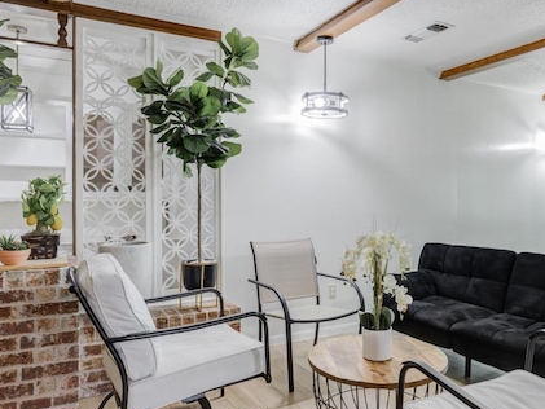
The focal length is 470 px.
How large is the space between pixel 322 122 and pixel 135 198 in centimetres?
179

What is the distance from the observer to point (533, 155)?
19.0 ft

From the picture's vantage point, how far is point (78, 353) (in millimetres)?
2741

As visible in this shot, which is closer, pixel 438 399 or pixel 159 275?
pixel 438 399

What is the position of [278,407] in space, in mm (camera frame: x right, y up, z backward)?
(44, -1227, -2840)

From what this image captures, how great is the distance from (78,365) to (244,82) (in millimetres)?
2107

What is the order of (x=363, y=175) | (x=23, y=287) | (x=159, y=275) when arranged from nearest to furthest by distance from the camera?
(x=23, y=287)
(x=159, y=275)
(x=363, y=175)

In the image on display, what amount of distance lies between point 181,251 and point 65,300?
1.16m

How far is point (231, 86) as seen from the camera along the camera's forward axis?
3.66 m

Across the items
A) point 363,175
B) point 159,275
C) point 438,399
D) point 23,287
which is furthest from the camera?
point 363,175

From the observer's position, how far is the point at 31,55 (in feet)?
14.1

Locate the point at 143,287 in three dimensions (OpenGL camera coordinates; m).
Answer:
(-0.86, -0.56, -3.27)

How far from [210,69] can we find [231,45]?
218 mm

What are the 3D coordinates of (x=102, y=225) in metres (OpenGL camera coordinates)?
(-1.22, -0.16, -3.56)

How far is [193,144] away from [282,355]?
73.0 inches

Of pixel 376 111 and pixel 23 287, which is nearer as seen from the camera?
pixel 23 287

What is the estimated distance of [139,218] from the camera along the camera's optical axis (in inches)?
145

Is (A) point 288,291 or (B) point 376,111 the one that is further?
(B) point 376,111

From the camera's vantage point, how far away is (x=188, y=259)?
368cm

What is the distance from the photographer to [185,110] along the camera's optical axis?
3181 millimetres

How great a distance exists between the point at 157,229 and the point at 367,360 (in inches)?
77.9

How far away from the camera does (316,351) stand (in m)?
2.49

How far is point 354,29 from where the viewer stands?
12.5ft
